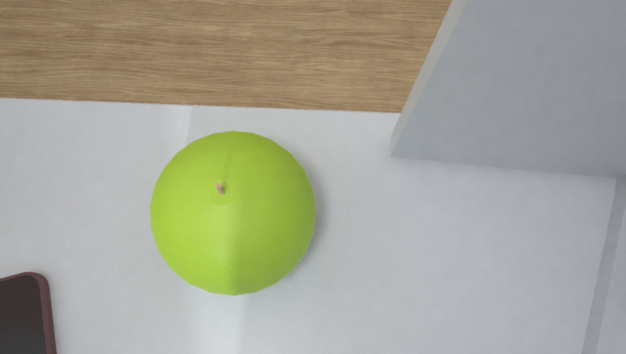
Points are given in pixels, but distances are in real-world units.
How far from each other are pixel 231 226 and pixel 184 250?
0.081ft

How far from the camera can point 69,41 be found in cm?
102.8

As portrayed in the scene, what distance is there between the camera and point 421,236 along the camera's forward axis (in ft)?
0.905

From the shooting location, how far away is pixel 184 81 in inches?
39.47

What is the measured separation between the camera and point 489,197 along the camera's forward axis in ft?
0.931

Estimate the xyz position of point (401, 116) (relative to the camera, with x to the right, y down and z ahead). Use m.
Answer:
(0.049, -0.033, 0.256)

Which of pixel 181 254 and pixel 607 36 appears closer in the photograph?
pixel 607 36

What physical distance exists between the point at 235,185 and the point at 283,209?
24 mm

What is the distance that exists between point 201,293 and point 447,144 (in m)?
0.164

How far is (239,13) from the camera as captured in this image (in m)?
1.057

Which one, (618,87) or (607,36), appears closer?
(607,36)

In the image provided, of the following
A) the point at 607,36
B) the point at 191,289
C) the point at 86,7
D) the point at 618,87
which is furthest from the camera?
the point at 86,7

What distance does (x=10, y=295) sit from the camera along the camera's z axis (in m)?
0.254

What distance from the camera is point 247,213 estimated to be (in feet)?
0.662

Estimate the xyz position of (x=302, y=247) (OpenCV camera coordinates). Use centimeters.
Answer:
(-0.5, 3.4, 22.3)

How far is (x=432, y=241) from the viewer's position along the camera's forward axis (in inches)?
10.83

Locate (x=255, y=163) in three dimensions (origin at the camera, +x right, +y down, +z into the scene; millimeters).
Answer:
(-26, -6, 211)

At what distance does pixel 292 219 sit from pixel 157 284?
10.5 centimetres

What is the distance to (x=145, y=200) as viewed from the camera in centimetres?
28.0

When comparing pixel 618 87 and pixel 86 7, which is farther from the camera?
pixel 86 7

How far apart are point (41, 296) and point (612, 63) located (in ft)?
0.966

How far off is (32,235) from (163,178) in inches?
4.54

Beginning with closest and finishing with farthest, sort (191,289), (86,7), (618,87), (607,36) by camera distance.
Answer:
(607,36), (618,87), (191,289), (86,7)
